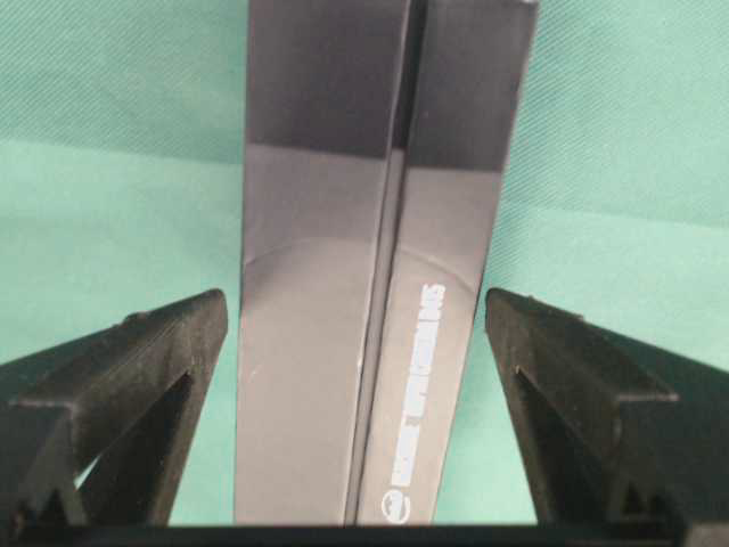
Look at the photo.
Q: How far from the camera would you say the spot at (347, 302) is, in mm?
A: 165 millimeters
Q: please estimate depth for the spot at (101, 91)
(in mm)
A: 243 millimeters
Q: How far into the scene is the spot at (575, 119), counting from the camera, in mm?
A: 229 millimeters
